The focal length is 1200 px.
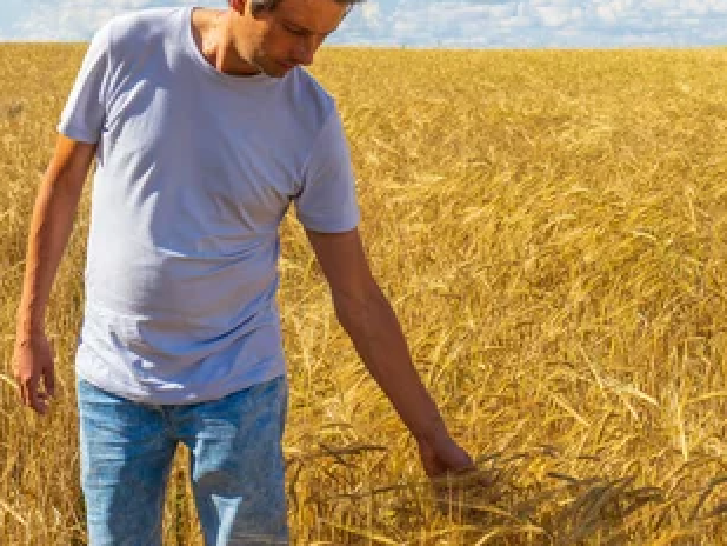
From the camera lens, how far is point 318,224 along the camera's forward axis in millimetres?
2216

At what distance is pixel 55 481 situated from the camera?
3.38m

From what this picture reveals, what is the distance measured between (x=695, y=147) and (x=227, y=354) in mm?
7398

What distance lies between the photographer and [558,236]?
5.02 m

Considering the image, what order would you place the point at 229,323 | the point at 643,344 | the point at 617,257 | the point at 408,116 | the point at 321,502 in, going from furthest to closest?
1. the point at 408,116
2. the point at 617,257
3. the point at 643,344
4. the point at 321,502
5. the point at 229,323

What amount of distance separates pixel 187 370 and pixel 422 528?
0.54 meters

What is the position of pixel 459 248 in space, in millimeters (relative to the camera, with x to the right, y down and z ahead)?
(416, -108, 5276)

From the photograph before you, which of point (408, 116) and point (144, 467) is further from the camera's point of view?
point (408, 116)

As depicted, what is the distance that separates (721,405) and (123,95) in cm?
232

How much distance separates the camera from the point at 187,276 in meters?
2.13

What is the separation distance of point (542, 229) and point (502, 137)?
5.20 metres

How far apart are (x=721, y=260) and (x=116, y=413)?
3.33m

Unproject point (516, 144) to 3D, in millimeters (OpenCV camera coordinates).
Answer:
(1181, -999, 9471)

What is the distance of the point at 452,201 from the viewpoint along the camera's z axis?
238 inches

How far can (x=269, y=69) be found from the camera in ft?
6.67

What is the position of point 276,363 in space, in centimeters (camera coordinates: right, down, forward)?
(-16, 17, 222)

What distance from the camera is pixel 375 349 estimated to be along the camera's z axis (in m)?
2.22

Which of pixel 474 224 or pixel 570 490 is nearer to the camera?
pixel 570 490

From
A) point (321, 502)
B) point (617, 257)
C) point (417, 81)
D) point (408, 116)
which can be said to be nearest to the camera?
point (321, 502)

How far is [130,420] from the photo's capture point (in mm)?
2205

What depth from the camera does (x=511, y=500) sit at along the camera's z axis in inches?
88.6

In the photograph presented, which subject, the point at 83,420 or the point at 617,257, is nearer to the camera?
the point at 83,420

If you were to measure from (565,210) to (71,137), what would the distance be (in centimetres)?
354
